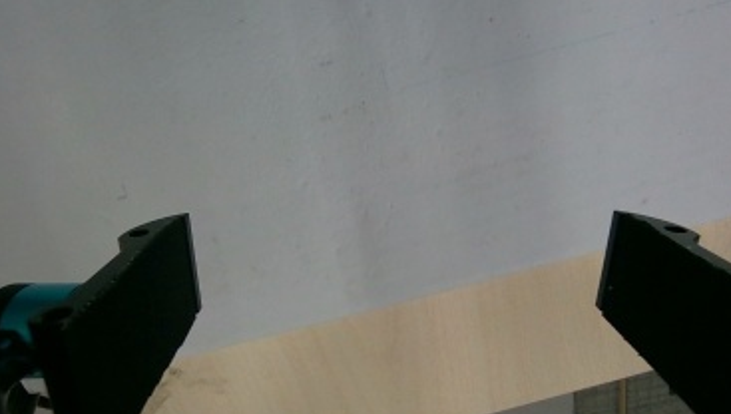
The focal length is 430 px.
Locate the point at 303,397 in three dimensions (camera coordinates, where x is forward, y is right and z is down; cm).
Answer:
(29.2, -4.2, 12.9)

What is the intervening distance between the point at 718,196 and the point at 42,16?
382 millimetres

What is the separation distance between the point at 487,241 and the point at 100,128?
0.724 ft

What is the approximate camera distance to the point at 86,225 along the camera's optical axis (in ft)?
0.755

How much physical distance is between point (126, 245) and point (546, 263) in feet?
0.797

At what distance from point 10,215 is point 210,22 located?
150 millimetres

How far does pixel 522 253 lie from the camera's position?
10.33 inches

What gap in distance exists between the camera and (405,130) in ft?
0.770

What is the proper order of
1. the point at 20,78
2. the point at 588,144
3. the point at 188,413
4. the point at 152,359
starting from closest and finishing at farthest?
the point at 152,359
the point at 20,78
the point at 588,144
the point at 188,413

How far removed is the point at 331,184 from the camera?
23.9 cm

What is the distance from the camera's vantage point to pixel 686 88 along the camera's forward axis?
245mm

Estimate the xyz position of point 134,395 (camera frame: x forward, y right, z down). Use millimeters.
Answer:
(73, -40, 33)

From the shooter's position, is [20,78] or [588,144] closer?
[20,78]

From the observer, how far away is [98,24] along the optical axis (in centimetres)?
20.4

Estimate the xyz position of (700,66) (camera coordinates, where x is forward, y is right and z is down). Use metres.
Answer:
(0.243, 0.184, -0.078)

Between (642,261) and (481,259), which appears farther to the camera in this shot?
(481,259)

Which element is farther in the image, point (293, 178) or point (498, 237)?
point (498, 237)

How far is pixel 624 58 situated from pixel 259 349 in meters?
0.274

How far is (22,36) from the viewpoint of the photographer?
0.664 feet

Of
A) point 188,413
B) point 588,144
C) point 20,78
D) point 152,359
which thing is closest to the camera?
point 152,359

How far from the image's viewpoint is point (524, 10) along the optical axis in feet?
0.738

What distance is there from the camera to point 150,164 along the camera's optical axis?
22.5 cm

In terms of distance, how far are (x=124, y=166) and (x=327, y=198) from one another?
109 mm
